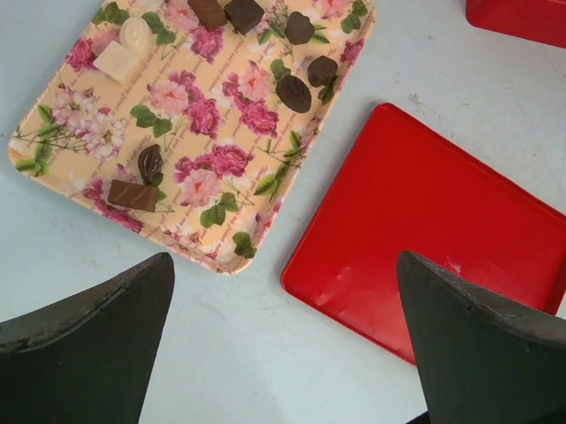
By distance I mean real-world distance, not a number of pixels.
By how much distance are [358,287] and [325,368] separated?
7.6 cm

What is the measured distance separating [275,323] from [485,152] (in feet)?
0.873

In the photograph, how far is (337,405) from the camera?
1.062ft

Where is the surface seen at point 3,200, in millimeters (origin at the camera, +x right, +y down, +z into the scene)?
(-224, -10, 308)

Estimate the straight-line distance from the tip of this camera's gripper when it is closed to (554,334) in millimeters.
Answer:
96

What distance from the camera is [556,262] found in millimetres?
371

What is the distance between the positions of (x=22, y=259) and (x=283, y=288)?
0.691 ft

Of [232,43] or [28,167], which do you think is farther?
[232,43]

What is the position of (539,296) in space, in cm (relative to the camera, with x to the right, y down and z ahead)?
(25.0, 8.2, 36.3)

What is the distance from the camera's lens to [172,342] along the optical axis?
12.27 inches

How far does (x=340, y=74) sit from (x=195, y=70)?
13.2 cm

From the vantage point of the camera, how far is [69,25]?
333mm

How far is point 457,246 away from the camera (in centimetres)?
35.7

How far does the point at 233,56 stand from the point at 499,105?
273mm

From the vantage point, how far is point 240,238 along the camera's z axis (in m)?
0.328

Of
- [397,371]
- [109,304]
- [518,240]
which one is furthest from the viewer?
[518,240]

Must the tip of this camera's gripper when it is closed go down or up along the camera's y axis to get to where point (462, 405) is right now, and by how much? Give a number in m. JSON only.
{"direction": "down", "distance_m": 0.030}

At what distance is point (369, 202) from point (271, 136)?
0.355 ft

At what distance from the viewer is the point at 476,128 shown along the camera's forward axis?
0.379 m

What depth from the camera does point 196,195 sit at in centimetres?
32.7

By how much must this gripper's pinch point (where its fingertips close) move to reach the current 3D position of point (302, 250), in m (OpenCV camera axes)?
(0.017, 0.016, 0.186)

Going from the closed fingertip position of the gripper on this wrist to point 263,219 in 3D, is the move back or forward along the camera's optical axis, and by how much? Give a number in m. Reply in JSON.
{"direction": "forward", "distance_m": 0.180}

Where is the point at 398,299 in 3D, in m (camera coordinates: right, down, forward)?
(0.105, 0.080, 0.342)

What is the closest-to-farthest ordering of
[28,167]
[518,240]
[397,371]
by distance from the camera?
1. [28,167]
2. [397,371]
3. [518,240]

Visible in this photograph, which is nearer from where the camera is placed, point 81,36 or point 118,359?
point 118,359

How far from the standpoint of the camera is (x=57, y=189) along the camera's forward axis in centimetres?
30.1

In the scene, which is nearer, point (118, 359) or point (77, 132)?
point (118, 359)
